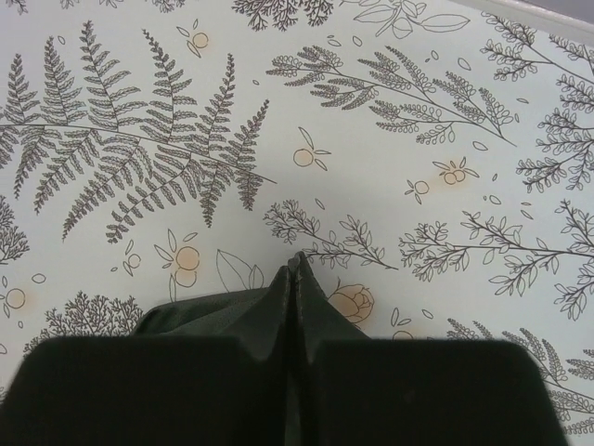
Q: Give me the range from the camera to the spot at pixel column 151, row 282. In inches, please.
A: 6.3 inches.
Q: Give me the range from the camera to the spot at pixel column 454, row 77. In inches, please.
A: 6.2 inches.
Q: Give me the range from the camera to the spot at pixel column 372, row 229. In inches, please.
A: 6.1 inches.
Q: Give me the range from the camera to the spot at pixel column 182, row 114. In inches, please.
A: 6.5 inches.
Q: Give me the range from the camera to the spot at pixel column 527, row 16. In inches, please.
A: 6.2 inches.
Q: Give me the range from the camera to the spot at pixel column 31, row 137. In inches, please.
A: 6.6 inches.
